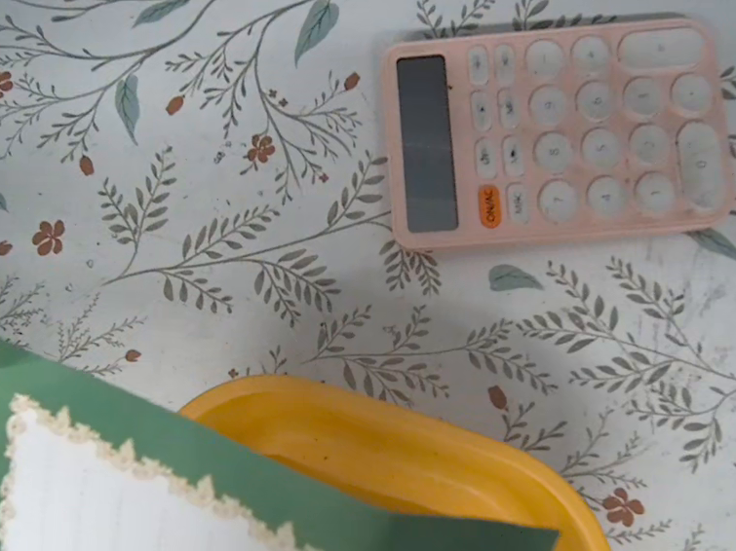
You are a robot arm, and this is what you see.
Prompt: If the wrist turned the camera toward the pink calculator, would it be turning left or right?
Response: right

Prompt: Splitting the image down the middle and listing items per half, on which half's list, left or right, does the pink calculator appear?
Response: right

